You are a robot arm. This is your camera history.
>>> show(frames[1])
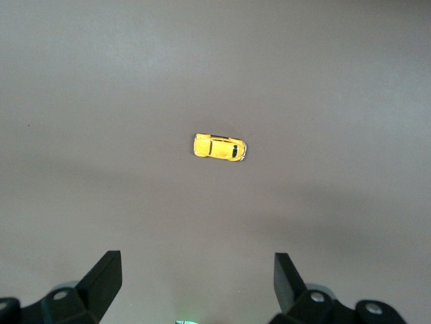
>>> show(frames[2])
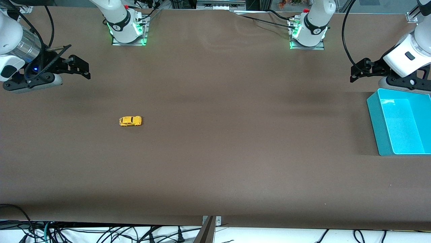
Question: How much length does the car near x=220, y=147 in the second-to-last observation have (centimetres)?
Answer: 10.8 centimeters

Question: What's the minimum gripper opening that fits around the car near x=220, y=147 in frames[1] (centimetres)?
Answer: 4.5 centimeters

